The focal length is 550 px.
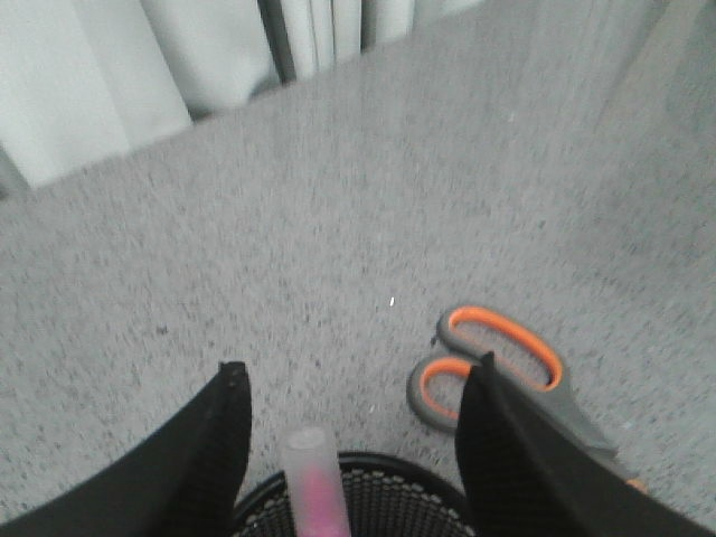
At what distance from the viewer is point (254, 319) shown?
31.3 centimetres

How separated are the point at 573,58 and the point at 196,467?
0.541 metres

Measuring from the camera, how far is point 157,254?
34.5 centimetres

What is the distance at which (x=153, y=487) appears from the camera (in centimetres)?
6.9

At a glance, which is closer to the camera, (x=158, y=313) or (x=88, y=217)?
(x=158, y=313)

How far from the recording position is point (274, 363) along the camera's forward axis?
29.4cm

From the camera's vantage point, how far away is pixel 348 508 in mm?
163

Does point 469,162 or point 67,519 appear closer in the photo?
point 67,519

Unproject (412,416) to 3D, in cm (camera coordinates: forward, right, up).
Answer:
(27.4, 2.7, -8.5)

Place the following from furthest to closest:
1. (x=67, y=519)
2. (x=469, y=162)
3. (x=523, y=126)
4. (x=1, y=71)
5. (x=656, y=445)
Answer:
(x=523, y=126) → (x=469, y=162) → (x=1, y=71) → (x=656, y=445) → (x=67, y=519)

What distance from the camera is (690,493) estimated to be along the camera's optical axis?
0.251 metres

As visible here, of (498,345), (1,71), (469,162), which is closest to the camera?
(498,345)

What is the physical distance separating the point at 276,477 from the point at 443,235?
229 mm

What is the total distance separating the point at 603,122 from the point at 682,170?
0.239 feet

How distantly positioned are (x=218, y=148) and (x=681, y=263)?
1.078 ft

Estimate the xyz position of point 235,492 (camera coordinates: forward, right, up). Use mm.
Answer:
(102, -23, -45)

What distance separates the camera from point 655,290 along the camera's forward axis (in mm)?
331

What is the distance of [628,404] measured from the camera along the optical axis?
11.05 inches

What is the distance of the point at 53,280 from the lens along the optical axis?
1.081ft

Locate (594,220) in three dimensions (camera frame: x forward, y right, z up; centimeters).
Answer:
(37.2, 15.8, 1.7)

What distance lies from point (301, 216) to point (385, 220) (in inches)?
2.24

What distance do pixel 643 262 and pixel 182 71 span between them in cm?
37.0

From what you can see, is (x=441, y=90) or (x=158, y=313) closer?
(x=158, y=313)
